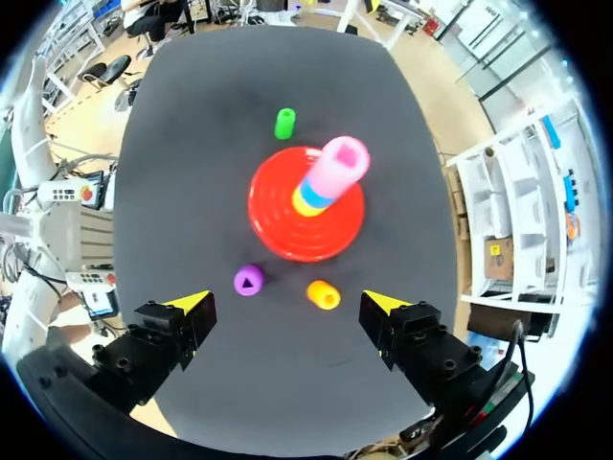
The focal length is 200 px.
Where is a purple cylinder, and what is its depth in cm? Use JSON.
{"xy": [250, 277], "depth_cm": 22.8}
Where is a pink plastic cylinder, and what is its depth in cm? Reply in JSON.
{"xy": [332, 181], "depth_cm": 15.6}
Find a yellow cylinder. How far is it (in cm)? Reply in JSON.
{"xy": [322, 294], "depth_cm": 23.8}
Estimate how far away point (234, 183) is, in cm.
29.4
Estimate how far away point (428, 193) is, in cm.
33.9
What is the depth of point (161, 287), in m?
0.261
